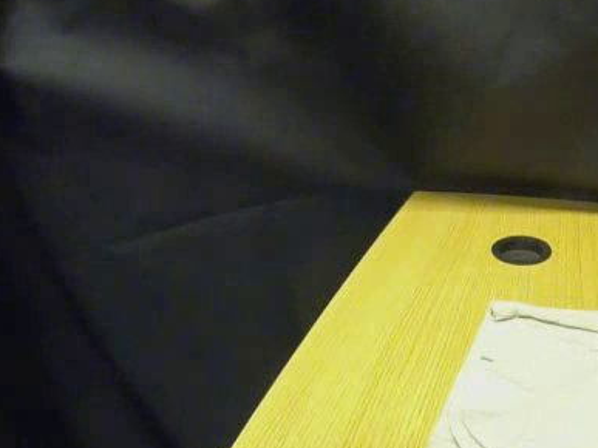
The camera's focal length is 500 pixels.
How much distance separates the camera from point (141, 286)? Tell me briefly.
Point (141, 286) is at a depth of 66.2 centimeters.
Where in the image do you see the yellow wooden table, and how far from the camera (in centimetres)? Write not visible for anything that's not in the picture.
(424, 329), 32.5 centimeters
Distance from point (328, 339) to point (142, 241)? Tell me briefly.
The segment joining point (142, 241) and point (328, 339) has a length of 37.2 centimeters.
